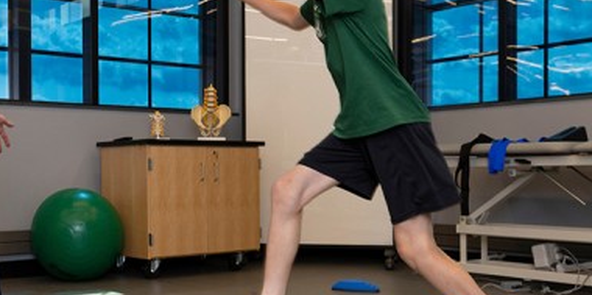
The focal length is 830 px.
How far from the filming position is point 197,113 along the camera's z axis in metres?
5.50

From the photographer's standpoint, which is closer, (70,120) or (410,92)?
(410,92)

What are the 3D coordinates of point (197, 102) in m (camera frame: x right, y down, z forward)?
(-0.72, -0.33, 5.96)

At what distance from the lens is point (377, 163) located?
2.14 metres

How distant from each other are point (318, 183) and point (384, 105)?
33 centimetres

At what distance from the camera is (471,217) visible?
475 centimetres

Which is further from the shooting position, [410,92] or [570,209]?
[570,209]

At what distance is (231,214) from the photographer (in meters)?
5.30

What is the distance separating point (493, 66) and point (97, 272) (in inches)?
113

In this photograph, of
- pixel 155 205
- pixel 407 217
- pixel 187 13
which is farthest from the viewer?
pixel 187 13

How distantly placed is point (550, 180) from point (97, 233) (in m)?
2.73

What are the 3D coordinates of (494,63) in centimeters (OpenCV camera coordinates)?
(130, -56, 561)

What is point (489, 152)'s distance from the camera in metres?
4.40

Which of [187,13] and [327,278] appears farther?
[187,13]

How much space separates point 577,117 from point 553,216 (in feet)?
1.98

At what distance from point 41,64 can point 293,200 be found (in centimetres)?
332

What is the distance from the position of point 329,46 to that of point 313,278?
290 centimetres

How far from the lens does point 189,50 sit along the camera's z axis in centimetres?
593

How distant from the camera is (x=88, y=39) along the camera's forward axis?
5.35 meters

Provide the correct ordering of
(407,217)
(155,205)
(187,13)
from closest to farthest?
(407,217) → (155,205) → (187,13)

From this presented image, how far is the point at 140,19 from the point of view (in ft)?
18.5

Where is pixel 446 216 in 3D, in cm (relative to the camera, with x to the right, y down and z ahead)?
(101, 46, 579)

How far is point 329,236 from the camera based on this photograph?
5.76 meters
